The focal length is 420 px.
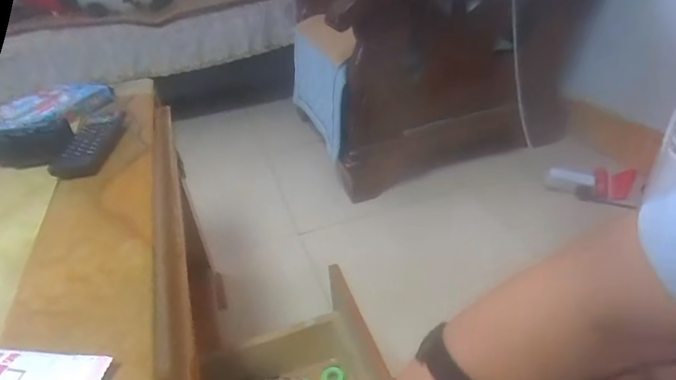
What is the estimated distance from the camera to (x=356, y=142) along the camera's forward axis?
1.135 metres

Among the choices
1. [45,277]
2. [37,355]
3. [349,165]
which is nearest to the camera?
[37,355]

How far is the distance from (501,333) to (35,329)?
0.320 m

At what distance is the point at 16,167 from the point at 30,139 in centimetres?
4.3

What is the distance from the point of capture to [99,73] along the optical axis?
1.349 metres

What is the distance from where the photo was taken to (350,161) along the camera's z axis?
3.813 ft

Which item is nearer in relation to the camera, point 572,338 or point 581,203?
point 572,338

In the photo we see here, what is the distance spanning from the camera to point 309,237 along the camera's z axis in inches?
44.31

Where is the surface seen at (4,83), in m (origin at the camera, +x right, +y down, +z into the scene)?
(-1.011, -0.322, 1.274)

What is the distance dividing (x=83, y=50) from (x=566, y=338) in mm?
1515

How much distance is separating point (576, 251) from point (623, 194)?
130.5cm

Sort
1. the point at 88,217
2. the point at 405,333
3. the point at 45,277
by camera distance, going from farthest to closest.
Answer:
the point at 405,333, the point at 88,217, the point at 45,277

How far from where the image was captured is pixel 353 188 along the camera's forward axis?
1.231m

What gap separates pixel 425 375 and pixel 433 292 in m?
1.009

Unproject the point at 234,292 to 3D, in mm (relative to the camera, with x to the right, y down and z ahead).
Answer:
(-243, 242, 992)

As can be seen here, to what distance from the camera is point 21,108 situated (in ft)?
1.889

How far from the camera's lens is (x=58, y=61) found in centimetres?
131.4

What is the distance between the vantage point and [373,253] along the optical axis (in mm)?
1201

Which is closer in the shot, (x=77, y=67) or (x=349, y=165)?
(x=349, y=165)

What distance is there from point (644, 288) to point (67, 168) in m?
0.525

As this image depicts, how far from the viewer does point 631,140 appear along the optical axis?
1.264 metres

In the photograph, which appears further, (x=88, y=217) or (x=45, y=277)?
(x=88, y=217)

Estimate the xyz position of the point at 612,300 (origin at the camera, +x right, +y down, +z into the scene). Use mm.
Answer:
(174, 70, 266)
